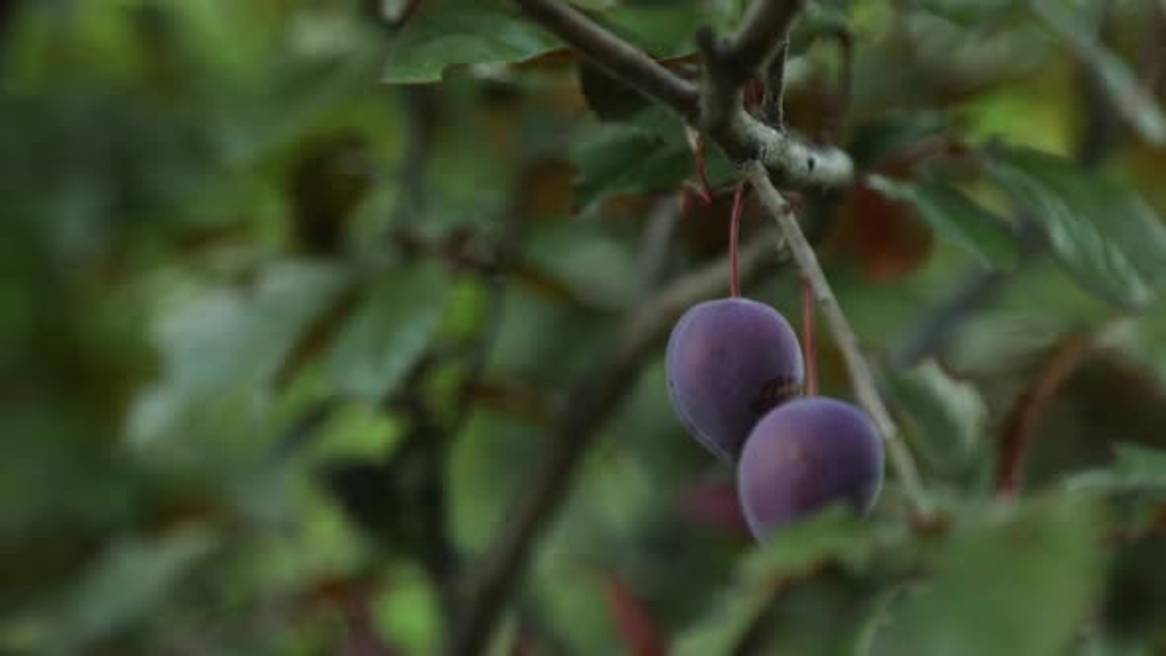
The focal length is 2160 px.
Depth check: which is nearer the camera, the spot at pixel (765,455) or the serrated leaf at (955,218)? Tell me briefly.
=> I'd say the spot at pixel (765,455).
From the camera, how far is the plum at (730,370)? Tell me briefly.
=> Estimated at 34.6cm.
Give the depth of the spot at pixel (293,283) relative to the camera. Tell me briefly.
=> I'd say 54.5cm.
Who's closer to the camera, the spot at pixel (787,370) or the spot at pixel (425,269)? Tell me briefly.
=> The spot at pixel (787,370) is nearer the lens.
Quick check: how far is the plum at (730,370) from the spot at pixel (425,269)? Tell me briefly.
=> About 17.4cm, straight-line.
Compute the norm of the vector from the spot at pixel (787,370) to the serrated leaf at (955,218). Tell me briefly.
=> My estimate is 6.2cm.
